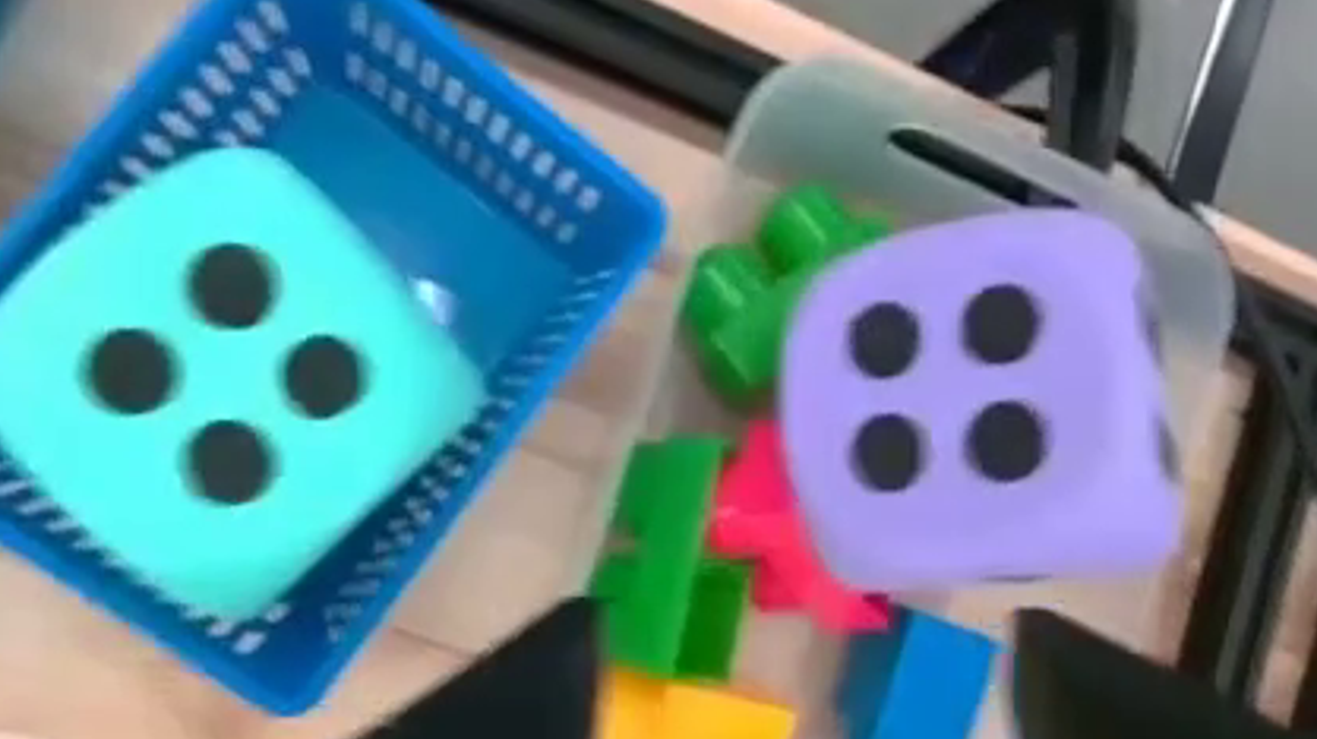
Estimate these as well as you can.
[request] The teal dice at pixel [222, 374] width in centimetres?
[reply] 7.9
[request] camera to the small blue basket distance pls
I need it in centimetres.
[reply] 29.6
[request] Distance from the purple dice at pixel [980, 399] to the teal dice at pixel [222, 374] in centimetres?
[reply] 15.7
